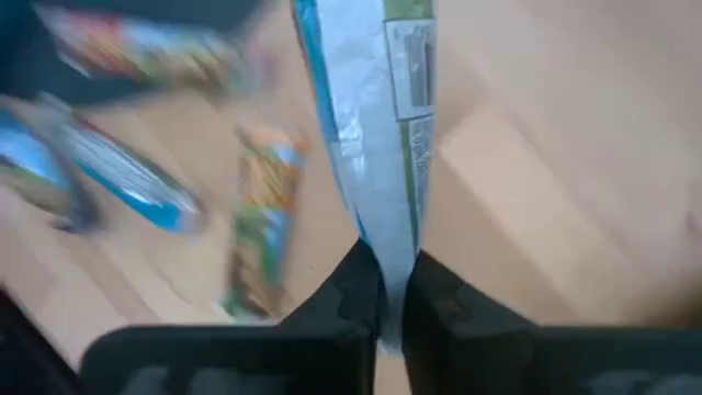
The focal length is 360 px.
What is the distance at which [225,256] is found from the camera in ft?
0.82

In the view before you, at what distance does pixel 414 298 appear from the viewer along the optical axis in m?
0.08

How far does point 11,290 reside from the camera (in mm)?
282

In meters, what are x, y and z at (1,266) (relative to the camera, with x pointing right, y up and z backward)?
(-0.279, -0.056, -0.281)

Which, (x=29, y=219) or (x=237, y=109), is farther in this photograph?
(x=29, y=219)

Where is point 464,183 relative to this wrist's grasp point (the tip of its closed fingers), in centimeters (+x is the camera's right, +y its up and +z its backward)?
(6.2, 2.7, -11.4)

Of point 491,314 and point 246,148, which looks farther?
point 246,148

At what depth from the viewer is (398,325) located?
0.287ft

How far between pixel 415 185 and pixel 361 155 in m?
0.01

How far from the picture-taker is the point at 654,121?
204 millimetres

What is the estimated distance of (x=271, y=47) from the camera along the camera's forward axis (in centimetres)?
23.2

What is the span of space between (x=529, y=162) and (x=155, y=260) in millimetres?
266

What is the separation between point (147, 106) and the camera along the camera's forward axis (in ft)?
0.82

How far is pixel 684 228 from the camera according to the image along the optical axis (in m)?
0.21

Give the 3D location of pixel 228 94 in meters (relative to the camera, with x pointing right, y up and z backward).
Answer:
(-0.082, 0.069, -0.238)

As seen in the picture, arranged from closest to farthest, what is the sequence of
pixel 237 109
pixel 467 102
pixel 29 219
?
1. pixel 467 102
2. pixel 237 109
3. pixel 29 219

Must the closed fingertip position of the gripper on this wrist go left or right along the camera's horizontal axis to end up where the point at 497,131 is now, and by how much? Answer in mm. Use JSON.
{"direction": "right", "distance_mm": 80}

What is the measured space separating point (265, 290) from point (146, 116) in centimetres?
15.0

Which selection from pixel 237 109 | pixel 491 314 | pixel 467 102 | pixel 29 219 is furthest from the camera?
pixel 29 219

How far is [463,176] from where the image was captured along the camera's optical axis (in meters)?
0.22

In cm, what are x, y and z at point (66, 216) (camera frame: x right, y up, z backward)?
(-19.6, -1.4, -24.2)

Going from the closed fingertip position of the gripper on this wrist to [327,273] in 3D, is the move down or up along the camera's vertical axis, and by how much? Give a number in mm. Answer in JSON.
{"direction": "down", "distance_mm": 34}

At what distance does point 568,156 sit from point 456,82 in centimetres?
8.1

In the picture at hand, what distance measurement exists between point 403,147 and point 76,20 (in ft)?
0.83

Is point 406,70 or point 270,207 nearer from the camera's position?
point 406,70

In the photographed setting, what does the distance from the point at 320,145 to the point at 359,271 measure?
0.538 feet

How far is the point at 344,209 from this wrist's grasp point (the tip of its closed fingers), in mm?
127
